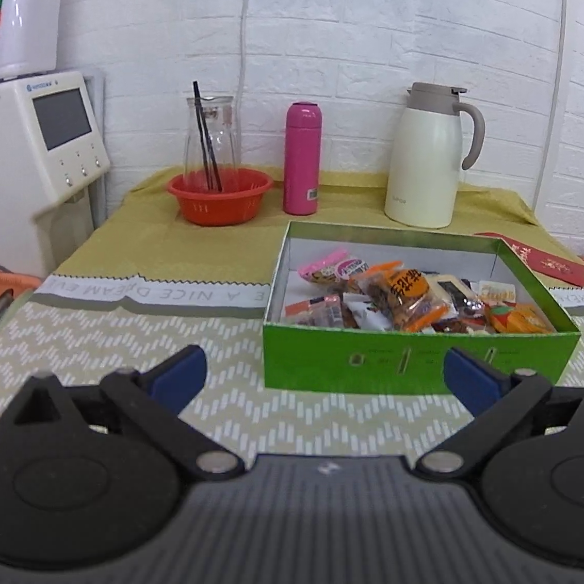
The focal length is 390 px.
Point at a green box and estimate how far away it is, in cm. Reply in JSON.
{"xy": [416, 357], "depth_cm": 28.7}
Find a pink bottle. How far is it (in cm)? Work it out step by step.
Location: (302, 159)
Endpoints: (284, 158), (320, 160)
Size in pixels = √((320 - 284)² + (160 - 158)²) = 36 px
Real size ≈ 6.2 cm
Distance = focal length · real size / size in pixels = 390 · 6.2 / 36 = 67.2 cm
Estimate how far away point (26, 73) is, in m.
0.429
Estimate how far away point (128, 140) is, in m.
0.672
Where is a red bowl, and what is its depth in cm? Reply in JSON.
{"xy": [220, 197], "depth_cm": 55.5}
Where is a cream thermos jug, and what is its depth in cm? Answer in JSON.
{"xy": [431, 156], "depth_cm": 62.7}
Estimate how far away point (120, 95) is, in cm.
62.9
